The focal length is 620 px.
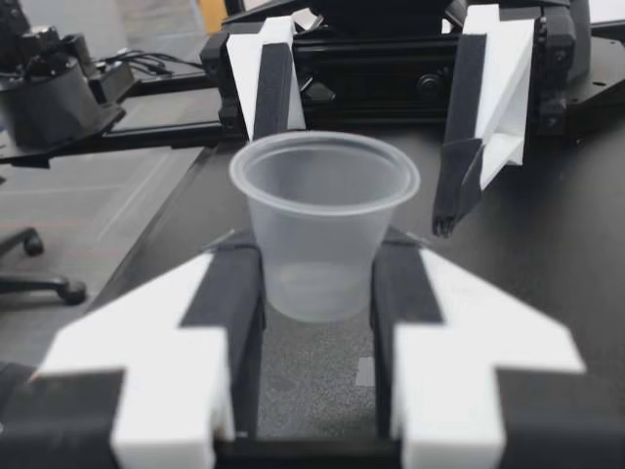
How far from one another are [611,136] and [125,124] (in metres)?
0.526

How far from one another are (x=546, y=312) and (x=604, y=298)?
0.033 meters

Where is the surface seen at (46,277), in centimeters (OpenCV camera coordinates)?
(-72.9, 9.5, 172.2)

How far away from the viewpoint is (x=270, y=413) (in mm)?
329

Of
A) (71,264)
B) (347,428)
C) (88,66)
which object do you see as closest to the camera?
(347,428)

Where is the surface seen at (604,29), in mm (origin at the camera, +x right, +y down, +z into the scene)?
(301, -218, 632)

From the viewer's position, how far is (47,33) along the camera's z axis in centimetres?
61.2

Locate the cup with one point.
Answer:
(322,225)

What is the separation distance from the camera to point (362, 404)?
1.056 ft

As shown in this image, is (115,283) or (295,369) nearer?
(295,369)

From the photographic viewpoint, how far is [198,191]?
1.854ft

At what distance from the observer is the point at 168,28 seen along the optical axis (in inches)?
152.20

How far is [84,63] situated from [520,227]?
50.9cm

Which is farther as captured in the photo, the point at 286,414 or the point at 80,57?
the point at 80,57

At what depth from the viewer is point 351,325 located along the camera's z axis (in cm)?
37.5

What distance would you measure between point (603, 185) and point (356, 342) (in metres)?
0.228

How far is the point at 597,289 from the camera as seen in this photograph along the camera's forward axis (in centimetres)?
35.8

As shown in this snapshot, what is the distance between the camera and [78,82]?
63.4cm
